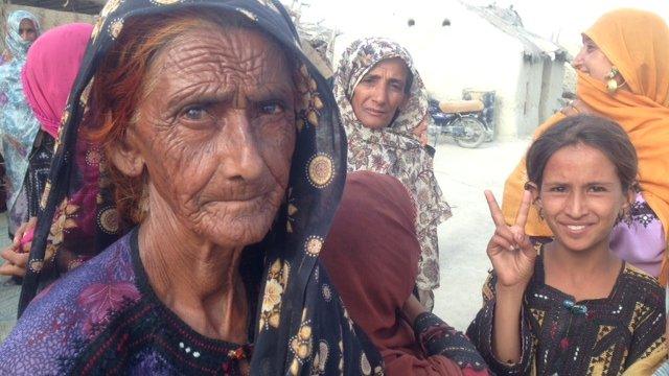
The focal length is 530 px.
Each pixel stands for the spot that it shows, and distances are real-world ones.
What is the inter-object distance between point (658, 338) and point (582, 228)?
0.46 metres

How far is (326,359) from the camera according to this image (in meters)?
1.23

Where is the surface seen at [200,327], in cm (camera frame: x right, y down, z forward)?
(-31, 32, 121)

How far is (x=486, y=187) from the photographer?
397 inches

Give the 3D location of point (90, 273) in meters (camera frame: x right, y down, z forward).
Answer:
(-0.51, 0.18, 1.11)

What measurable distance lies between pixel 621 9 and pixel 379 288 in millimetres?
2483

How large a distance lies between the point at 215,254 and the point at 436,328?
0.71 m

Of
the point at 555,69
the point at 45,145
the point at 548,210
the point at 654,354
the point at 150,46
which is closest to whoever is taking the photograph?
the point at 150,46

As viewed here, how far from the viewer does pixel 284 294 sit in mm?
1235

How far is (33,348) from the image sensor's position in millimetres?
973

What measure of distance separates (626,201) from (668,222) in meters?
0.39

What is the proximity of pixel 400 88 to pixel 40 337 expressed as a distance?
309 centimetres

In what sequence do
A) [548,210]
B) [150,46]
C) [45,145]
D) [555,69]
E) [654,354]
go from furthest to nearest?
[555,69] → [45,145] → [548,210] → [654,354] → [150,46]

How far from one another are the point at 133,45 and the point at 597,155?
5.73 ft

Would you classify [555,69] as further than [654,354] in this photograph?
Yes

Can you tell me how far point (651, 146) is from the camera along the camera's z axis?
8.77ft

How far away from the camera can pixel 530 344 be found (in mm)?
1951

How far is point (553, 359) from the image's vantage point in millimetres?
1951

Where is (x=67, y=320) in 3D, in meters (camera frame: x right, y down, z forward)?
(-0.51, 0.25, 1.01)

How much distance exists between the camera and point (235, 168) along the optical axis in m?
1.06

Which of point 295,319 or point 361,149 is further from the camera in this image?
point 361,149

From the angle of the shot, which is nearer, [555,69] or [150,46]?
[150,46]

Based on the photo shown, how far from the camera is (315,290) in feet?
3.89
